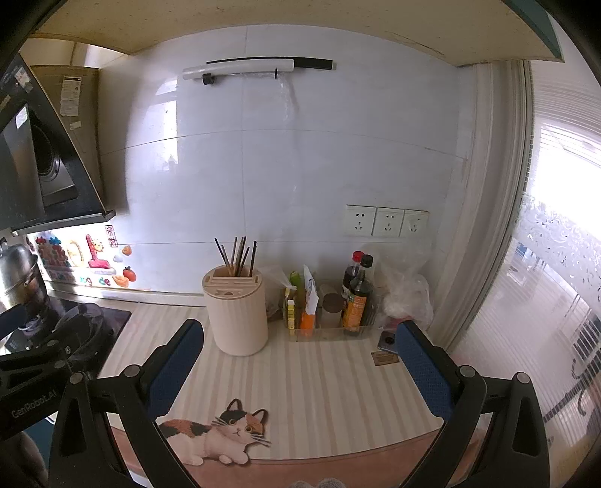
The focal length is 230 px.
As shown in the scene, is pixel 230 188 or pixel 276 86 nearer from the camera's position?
pixel 276 86

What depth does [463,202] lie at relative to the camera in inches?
19.82

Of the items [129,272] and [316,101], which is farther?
[129,272]

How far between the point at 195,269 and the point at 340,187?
43.1 cm

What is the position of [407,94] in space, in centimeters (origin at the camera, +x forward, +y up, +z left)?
(38.5, 34.5, -21.3)

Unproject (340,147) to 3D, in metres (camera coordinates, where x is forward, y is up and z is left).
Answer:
(0.447, 0.219, -0.063)

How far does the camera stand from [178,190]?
0.46 metres

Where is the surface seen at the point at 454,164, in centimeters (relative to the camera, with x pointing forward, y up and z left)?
(47.8, 22.4, -37.2)

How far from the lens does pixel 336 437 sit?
323 millimetres

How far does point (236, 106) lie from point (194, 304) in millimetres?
544

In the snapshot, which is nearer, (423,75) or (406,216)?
(423,75)

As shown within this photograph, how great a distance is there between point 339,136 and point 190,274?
51.6 centimetres

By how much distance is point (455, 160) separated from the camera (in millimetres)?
471

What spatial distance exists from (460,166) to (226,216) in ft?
1.97

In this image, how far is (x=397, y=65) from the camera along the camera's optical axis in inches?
13.62

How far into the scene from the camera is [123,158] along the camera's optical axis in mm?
383

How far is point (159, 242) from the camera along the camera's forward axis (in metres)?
0.52

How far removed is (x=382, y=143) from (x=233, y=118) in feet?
1.05

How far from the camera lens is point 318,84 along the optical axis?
368mm

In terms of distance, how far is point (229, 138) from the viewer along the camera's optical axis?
418 millimetres

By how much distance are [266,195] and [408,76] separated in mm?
426
